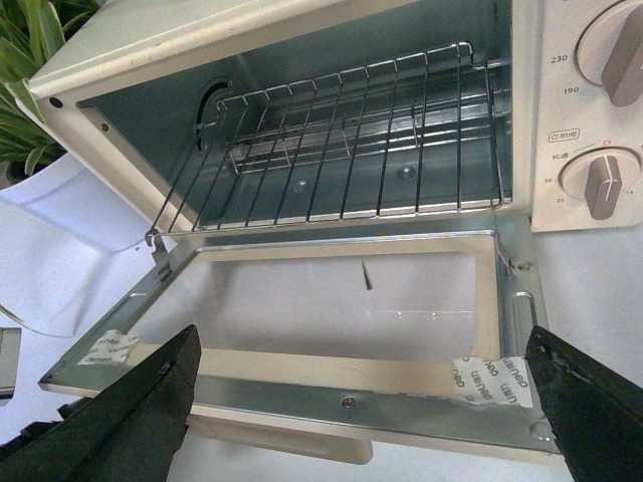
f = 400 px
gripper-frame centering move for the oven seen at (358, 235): Right: 1.8 cm, then down: 7.0 cm
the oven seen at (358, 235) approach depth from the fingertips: 18.2 cm
